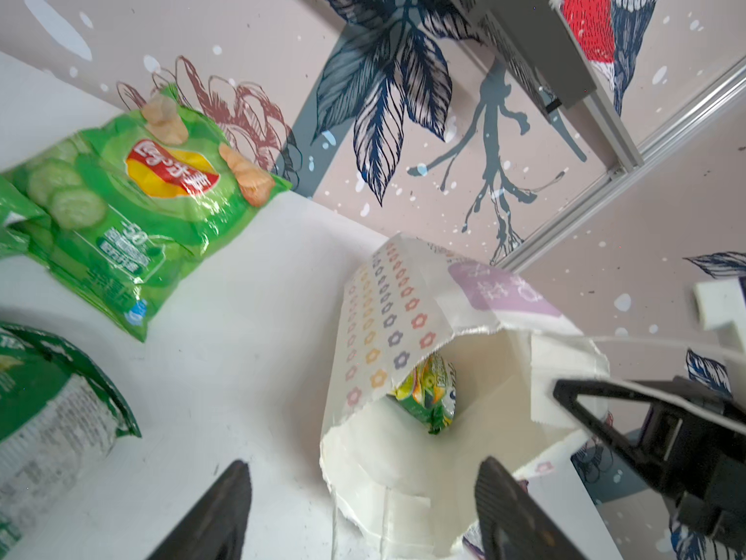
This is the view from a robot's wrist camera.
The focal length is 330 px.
Operator: Give me a length estimate for the large green chip bag at (144,202).
(a) 12.0 cm
(b) 20.4 cm
Robot: b
Operator: Estimate the true distance between the large green chip bag at (144,202) and the small green packet at (427,389).
(a) 63.5 cm
(b) 33.6 cm
(c) 119.9 cm
(d) 17.8 cm
Robot: b
Operator: Which one is closer up, the small green packet at (427,389) or the large green chip bag at (144,202)?
(a) the large green chip bag
(b) the small green packet
Robot: a
